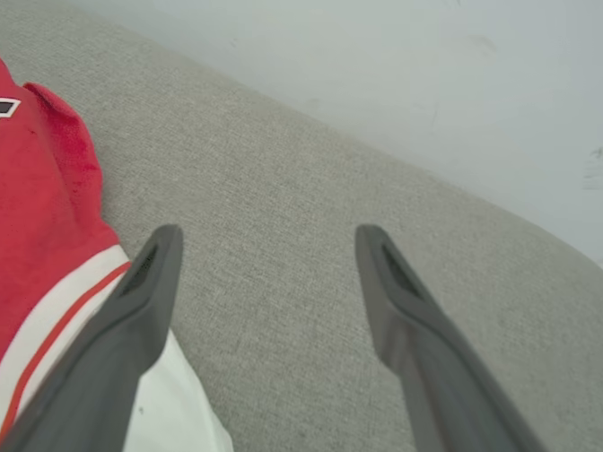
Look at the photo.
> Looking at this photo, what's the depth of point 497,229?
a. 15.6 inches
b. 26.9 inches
a. 15.6 inches
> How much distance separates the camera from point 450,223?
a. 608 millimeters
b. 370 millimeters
b. 370 millimeters
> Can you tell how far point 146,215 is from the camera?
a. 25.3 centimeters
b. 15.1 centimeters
a. 25.3 centimeters
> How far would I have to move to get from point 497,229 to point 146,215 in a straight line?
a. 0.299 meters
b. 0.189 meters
a. 0.299 meters
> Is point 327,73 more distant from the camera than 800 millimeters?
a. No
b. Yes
a. No
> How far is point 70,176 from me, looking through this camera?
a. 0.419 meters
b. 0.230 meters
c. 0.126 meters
b. 0.230 meters
